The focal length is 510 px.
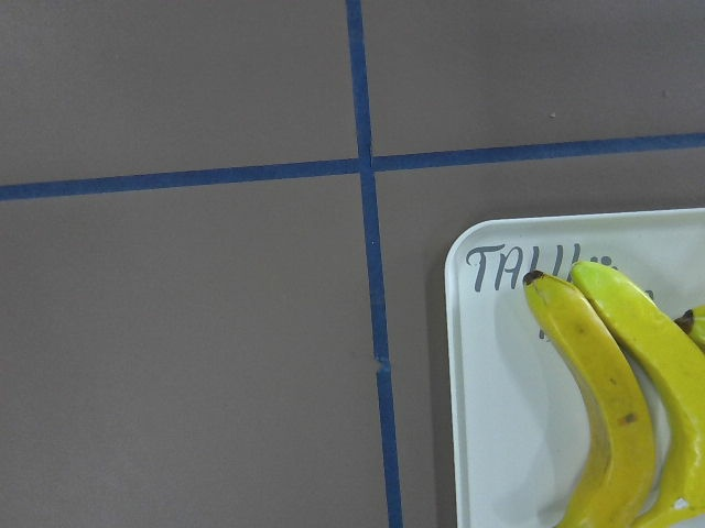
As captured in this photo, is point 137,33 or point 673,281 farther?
point 673,281

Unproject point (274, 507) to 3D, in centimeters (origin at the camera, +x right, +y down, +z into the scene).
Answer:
(-5.4, 16.8, 35.6)

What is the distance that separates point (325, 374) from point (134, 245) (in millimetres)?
154

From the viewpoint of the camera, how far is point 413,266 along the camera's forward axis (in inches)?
13.70

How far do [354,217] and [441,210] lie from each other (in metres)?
0.059

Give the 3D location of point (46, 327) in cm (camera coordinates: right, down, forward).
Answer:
(-20.5, 4.0, 34.1)

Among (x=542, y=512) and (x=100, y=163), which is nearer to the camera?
(x=100, y=163)

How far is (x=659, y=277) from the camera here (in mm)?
355

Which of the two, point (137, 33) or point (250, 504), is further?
point (250, 504)

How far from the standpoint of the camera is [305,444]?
1.160 ft

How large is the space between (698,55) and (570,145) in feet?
0.353

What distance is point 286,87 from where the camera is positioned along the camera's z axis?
1.105 feet

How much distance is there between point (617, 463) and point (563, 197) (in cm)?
17.8

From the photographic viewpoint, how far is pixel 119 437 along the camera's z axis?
34.8 centimetres

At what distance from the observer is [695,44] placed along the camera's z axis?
0.345 meters

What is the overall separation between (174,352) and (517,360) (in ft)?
0.768

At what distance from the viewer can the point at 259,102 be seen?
337 millimetres

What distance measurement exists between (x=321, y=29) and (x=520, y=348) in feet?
0.829

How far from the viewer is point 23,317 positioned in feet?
1.117

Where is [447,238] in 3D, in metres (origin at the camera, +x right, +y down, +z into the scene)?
(0.064, -0.020, 0.347)

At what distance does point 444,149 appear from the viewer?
0.343 meters
